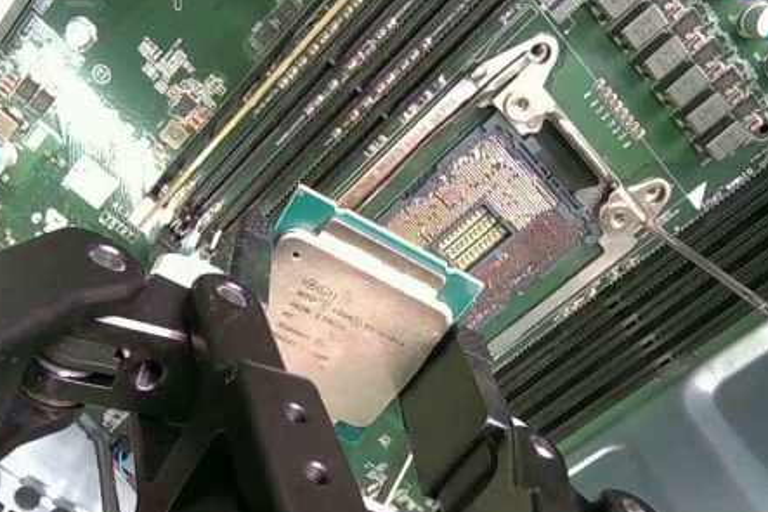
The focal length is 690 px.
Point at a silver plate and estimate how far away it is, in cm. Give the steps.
Location: (359, 316)
Edge pixels: (272, 262), (417, 369)
Apparent size = √((417 − 272)² + (369 − 262)²) = 180 px
Real size ≈ 4.1 cm
Depth = focal length × real size ÷ apparent size = 690 × 4.1 ÷ 180 = 15.7 cm
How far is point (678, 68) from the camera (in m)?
0.181
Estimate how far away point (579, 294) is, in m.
0.219
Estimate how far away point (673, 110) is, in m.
0.189
